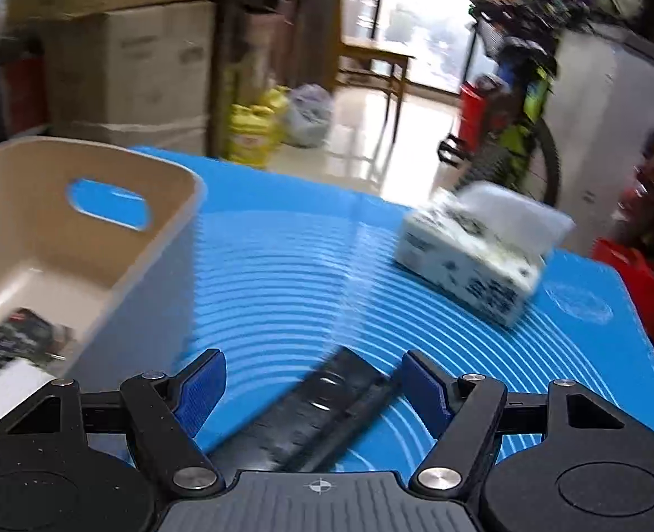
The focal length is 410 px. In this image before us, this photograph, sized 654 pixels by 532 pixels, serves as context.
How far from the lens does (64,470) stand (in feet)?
0.168

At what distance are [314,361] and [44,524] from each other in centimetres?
25.6

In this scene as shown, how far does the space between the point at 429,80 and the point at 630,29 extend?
5.576 ft

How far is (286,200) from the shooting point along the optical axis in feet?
1.500

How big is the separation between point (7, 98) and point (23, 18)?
22.4 centimetres

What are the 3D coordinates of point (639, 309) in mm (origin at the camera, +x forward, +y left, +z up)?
(758, -721, -101)

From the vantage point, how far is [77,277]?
0.306m

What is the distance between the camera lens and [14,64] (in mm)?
695

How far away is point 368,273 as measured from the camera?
1.235 ft

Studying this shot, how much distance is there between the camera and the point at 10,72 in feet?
2.286

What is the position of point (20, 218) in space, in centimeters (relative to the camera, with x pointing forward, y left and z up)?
(27.7, 25.5, 4.0)

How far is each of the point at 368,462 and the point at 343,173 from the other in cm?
145.7

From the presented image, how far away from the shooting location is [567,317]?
36.8cm

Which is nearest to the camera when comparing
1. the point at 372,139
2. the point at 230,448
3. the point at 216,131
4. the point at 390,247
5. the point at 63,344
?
the point at 230,448

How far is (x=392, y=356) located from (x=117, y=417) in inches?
9.65

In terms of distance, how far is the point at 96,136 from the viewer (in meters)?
0.814

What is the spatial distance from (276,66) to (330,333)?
5.293 ft

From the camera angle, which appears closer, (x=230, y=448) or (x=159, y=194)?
(x=230, y=448)

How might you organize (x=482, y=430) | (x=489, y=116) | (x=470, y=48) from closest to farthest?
(x=482, y=430)
(x=489, y=116)
(x=470, y=48)

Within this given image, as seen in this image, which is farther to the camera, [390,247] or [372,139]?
[372,139]

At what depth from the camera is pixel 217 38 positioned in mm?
1027

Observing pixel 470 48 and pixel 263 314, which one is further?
pixel 470 48

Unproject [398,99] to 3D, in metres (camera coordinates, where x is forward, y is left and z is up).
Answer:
(1.743, -0.321, 0.746)
